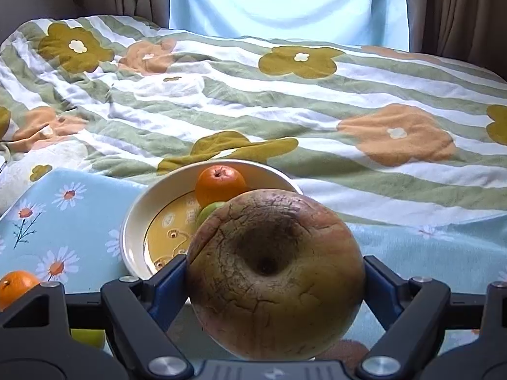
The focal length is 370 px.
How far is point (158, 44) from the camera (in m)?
1.342
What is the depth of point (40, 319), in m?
0.074
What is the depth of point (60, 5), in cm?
140.5
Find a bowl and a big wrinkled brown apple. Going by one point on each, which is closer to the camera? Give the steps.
Bowl: pixel (150, 239), depth ≈ 38.2 cm
Big wrinkled brown apple: pixel (274, 267), depth ≈ 11.5 cm
Comparison: 11.5 < 38.2
Closer: big wrinkled brown apple
